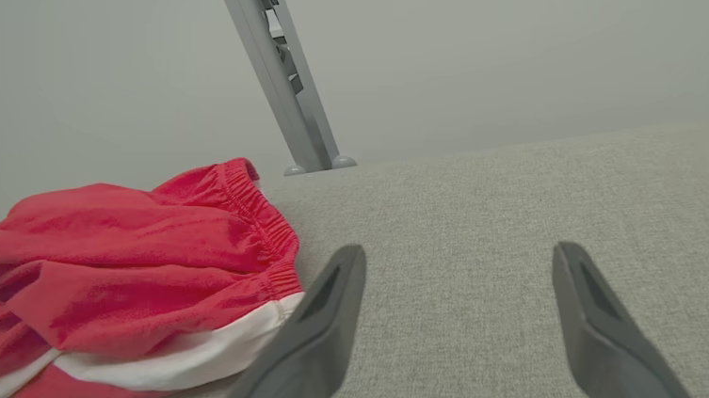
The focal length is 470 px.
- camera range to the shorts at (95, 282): 24.0cm
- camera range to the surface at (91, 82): 73.9cm
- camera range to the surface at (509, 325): 20.0cm
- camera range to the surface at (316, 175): 42.4cm
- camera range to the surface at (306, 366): 7.7cm
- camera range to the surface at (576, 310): 8.2cm
